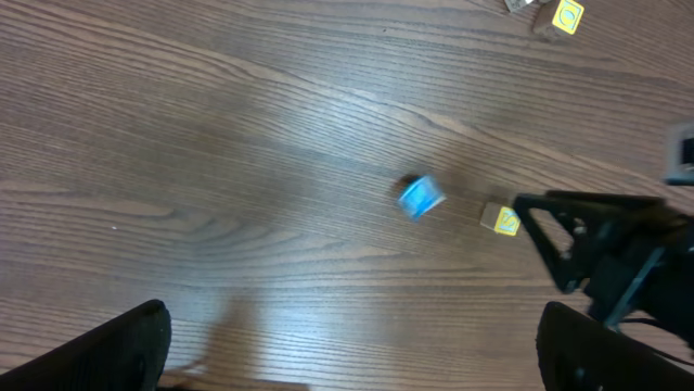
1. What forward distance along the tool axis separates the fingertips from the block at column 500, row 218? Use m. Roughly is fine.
0.27 m.
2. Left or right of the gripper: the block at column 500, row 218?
Right.
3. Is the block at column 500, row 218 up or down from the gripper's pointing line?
Down.
